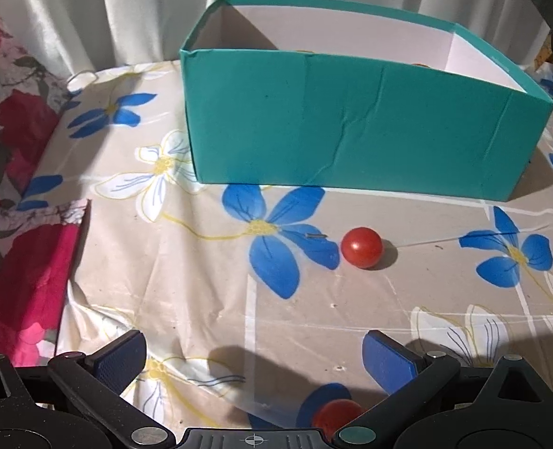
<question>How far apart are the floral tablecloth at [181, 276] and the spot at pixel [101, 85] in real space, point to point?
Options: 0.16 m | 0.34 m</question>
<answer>0.34 m</answer>
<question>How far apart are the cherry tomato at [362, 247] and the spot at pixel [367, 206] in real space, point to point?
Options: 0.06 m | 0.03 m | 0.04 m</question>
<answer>0.06 m</answer>
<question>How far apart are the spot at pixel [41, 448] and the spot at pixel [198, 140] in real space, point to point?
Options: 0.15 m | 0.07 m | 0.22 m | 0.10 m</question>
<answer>0.22 m</answer>
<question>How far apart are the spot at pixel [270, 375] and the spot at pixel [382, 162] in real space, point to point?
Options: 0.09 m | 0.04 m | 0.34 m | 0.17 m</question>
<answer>0.17 m</answer>
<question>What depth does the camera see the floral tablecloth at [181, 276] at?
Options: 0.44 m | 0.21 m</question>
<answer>0.21 m</answer>
